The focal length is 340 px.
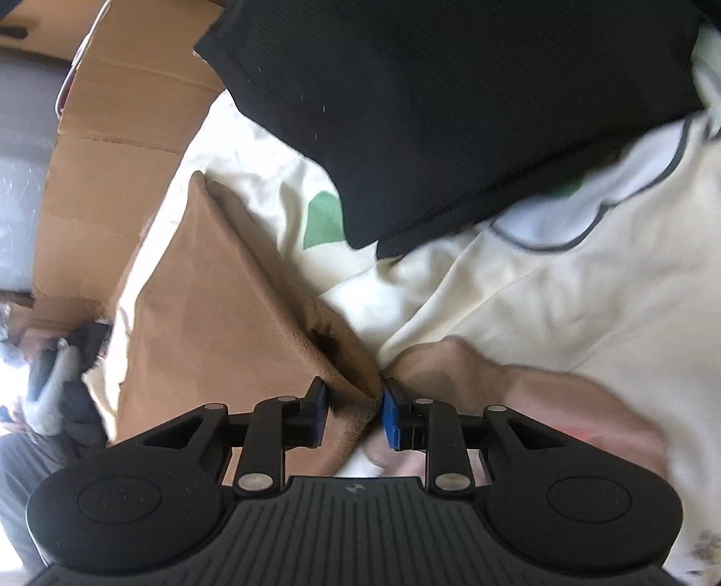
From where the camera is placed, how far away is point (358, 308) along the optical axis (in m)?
0.17

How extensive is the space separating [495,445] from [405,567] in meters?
0.04

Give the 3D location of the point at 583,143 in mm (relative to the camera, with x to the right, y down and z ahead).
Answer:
(84, -60, 92)

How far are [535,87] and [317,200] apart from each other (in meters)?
0.16

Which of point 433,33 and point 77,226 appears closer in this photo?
point 433,33

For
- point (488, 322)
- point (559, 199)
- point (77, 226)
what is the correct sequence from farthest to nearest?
point (77, 226)
point (488, 322)
point (559, 199)

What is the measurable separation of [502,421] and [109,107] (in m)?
0.49

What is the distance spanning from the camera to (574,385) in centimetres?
12.0

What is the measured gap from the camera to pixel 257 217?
0.802ft

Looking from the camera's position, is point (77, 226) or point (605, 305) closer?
point (605, 305)

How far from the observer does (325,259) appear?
214 millimetres

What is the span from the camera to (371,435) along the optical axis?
0.14 metres

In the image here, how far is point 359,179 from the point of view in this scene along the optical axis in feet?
0.51

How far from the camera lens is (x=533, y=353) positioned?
13.3 cm

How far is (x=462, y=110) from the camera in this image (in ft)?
0.35

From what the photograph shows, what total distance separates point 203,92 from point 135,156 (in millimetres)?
144

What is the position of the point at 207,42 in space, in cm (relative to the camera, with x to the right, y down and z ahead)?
(-10.6, -18.6, 16.3)

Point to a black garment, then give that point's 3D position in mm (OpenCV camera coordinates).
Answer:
(451, 113), at (36, -74, 109)
